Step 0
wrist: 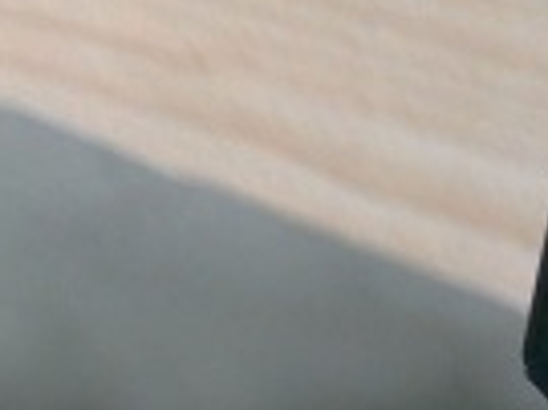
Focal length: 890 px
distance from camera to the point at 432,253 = 17.6 centimeters.
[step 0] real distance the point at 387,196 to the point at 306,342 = 5.2 centimeters.
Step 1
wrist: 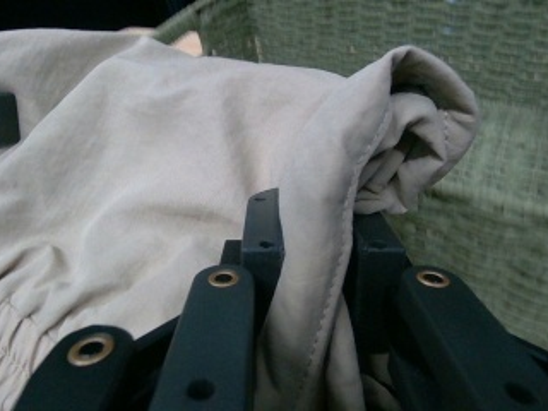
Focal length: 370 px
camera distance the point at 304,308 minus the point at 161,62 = -9.4 centimeters.
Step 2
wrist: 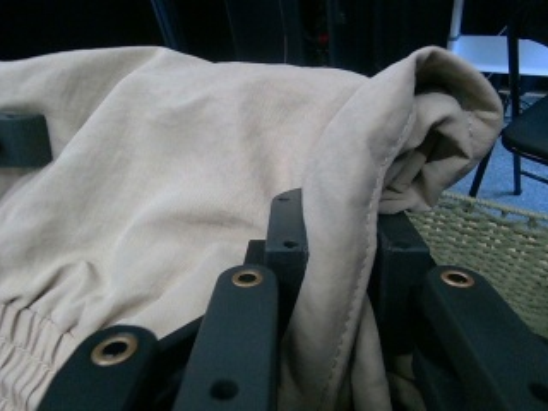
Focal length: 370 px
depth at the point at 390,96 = 7.5 centimeters.
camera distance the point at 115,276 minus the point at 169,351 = 6.2 centimeters.
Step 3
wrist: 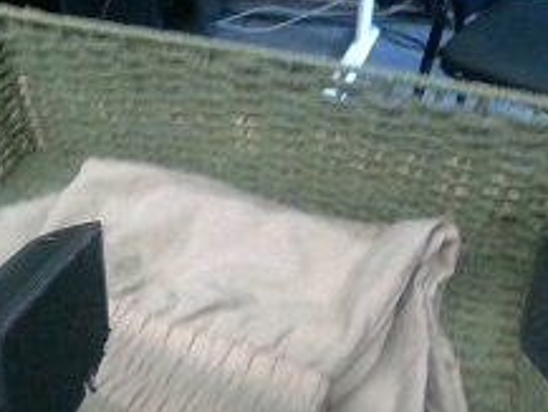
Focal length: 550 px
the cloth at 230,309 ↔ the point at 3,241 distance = 14.4 centimeters.
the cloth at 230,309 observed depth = 27.3 centimeters.
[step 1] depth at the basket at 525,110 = 35.8 centimeters.
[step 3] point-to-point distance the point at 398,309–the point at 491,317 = 7.6 centimeters.
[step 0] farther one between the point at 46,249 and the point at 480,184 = The point at 480,184.
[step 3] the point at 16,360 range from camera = 6.7 centimeters.
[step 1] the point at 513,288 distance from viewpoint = 18.4 centimeters.
